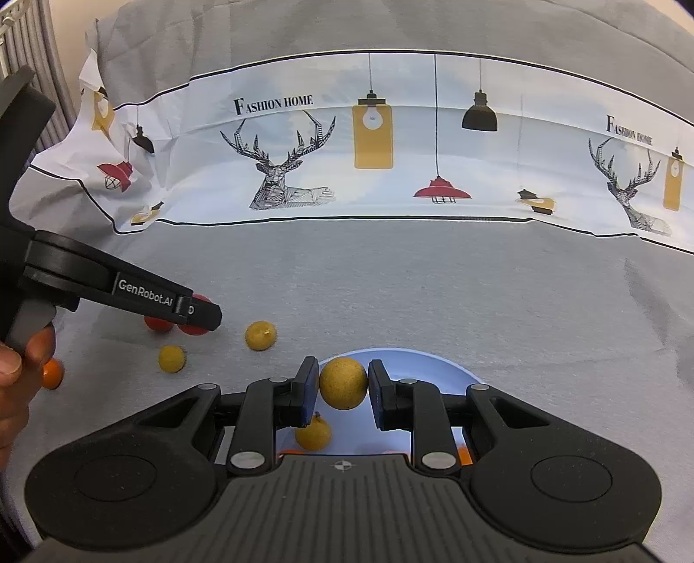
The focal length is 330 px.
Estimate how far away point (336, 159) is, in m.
0.494
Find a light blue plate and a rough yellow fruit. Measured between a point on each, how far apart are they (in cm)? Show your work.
Light blue plate: at (355, 432), depth ≈ 23.2 cm
Rough yellow fruit: at (261, 335), depth ≈ 28.7 cm
Offset across the image ≈ 10.8 cm
Depth offset = 28.7 - 23.2 = 5.5 cm
Distance = √(offset across the image² + depth offset²) = √(10.8² + 5.5²) = 12.1 cm
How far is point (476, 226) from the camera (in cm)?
38.0
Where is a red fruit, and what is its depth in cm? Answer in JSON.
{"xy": [155, 327], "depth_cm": 30.2}
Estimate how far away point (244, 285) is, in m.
0.352
